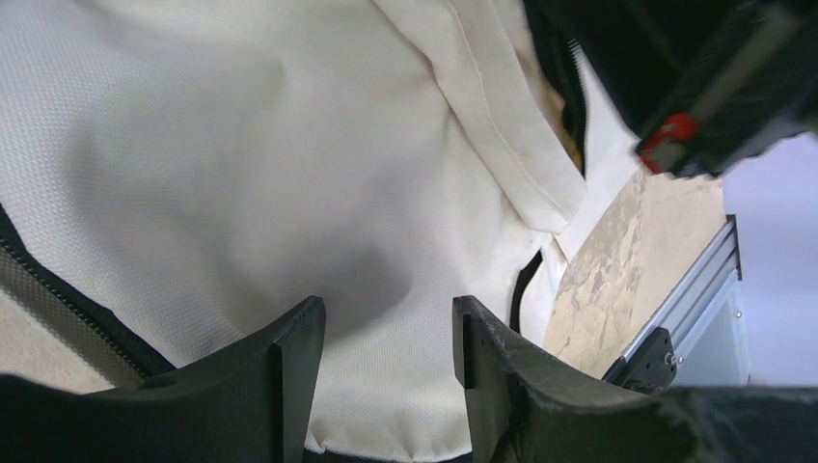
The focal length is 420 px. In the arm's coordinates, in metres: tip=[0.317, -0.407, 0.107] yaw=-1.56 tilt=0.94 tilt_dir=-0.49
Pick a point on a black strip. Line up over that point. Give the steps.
Black strip: at (146, 361)
Spot straight below the gripper: (345, 289)
Gap right in the picture ≈ -0.074 m
Gap up in the picture ≈ -0.019 m
Picture right, in the arm's axes = (cos(yaw), sin(yaw)) = (cos(-1.56), sin(-1.56)) = (0.011, -1.000)
Picture up, in the arm's axes = (-sin(yaw), cos(yaw)) = (1.000, 0.011)
Move = gap right × picture right + gap up × picture up = -0.074 × (0.011, -1.000) + (-0.019) × (1.000, 0.011) = (-0.020, 0.074) m
Goal = tip + move = (0.317, -0.407) + (-0.020, 0.074) = (0.297, -0.333) m
Length of the move = √((-0.020)² + 0.074²) = 0.077 m
Lined up already (within 0.02 m)? 0.077 ≥ 0.02, so no
